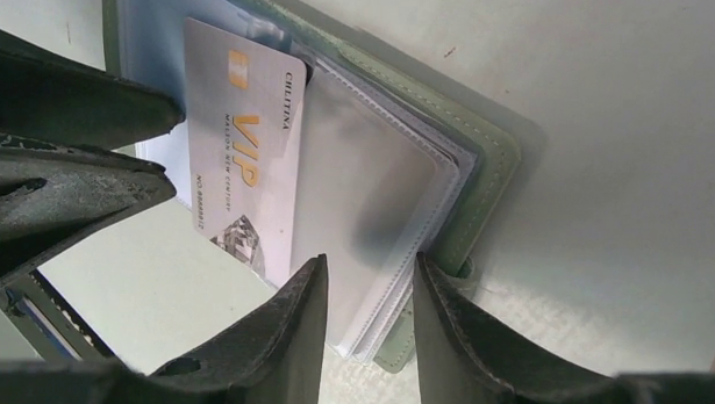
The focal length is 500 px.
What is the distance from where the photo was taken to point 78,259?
335 mm

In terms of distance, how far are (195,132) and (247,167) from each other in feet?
0.085

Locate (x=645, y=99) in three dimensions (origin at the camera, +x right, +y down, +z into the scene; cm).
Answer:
(6.1, -2.2, 10.3)

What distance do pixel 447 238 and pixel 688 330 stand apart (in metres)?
0.063

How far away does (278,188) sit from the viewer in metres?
0.165

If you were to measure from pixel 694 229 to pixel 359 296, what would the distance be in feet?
0.313

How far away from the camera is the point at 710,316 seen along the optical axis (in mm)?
111

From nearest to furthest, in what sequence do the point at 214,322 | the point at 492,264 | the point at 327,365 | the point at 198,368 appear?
the point at 198,368
the point at 492,264
the point at 327,365
the point at 214,322

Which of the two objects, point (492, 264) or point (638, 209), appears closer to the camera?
point (638, 209)

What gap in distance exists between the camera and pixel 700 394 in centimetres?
3.1

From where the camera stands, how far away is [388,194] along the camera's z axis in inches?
5.58

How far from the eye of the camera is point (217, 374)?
0.226 feet

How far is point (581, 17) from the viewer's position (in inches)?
4.10

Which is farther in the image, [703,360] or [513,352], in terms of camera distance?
[703,360]

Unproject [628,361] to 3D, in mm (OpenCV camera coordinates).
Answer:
(72, 42, 128)

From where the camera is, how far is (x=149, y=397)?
0.125 feet

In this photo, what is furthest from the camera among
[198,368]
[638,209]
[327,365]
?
[327,365]

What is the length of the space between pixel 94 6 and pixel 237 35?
93 mm

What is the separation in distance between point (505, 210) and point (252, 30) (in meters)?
0.091

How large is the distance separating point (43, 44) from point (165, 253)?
0.383 ft

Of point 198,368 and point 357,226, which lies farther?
point 357,226

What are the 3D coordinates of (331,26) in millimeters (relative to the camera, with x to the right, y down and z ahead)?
(-7, -50, 143)

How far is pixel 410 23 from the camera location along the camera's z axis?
12.8 cm
